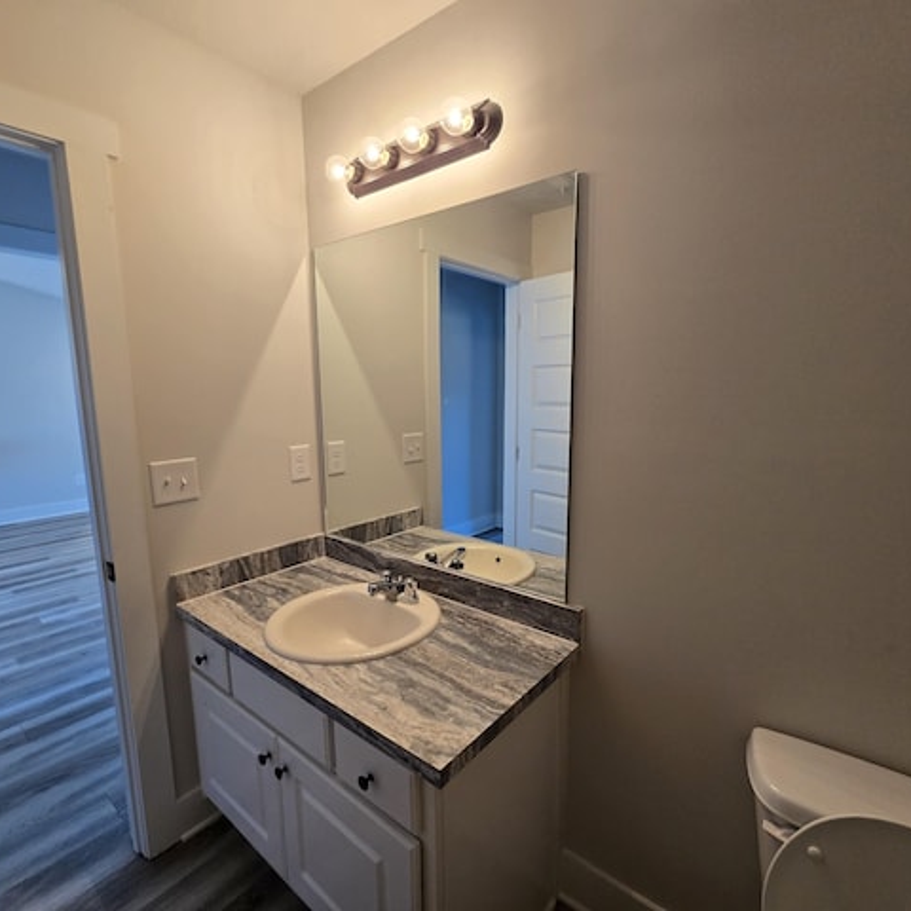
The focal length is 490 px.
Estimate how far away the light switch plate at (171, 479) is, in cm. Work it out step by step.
Edge pixels: (150, 485), (198, 479)
Actual size ~ 14.3 cm
Size in the image = sqrt((198 - 150)**2 + (485 - 479)**2) = 48 px
Depth = focal length * actual size / size in the image = 490 * 14.3 / 48 = 146.0 cm
